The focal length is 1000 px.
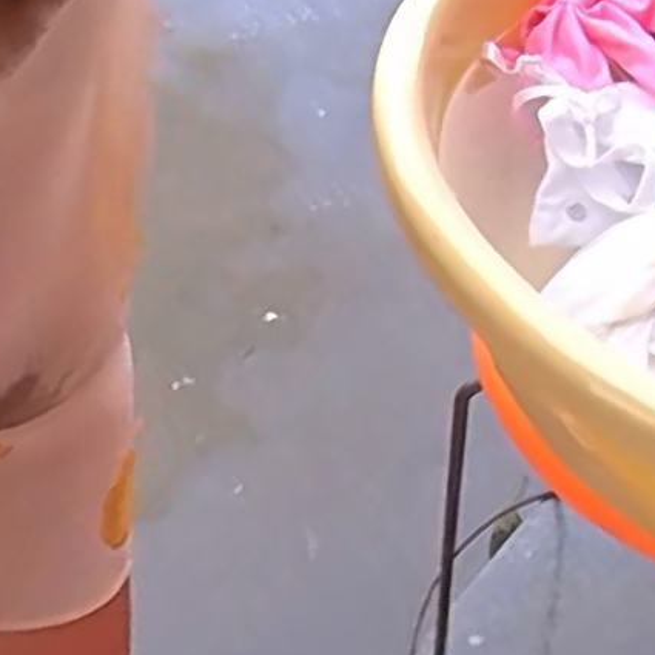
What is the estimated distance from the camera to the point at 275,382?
1.510m

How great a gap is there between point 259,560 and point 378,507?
180 mm

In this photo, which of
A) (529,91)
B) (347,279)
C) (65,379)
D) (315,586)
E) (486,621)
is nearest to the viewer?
(65,379)

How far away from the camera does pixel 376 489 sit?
1.378m

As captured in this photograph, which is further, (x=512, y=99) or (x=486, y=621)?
(x=486, y=621)

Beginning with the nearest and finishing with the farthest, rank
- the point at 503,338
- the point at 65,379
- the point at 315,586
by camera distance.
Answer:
1. the point at 503,338
2. the point at 65,379
3. the point at 315,586

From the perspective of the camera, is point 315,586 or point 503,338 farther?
point 315,586

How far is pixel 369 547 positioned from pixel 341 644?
0.404 feet

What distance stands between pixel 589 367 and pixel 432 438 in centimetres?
110.8

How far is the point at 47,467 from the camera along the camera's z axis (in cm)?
38.3

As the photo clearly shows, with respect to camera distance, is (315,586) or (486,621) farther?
(315,586)

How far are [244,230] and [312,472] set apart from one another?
1.452ft

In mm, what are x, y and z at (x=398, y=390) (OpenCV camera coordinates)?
(102, 87, 1418)

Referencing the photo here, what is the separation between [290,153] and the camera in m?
1.778

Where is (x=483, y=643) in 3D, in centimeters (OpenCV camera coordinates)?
(12.3, 24.3, 79.9)

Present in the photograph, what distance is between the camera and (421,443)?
136.9 centimetres

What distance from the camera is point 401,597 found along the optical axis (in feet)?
4.344

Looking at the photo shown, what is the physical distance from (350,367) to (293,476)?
0.171 metres

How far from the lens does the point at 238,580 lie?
1.420 metres

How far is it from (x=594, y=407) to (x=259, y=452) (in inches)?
48.54

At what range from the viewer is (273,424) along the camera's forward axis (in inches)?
58.60

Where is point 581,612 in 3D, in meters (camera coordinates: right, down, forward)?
(0.204, 0.226, 0.807)

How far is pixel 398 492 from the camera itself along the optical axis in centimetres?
135.8
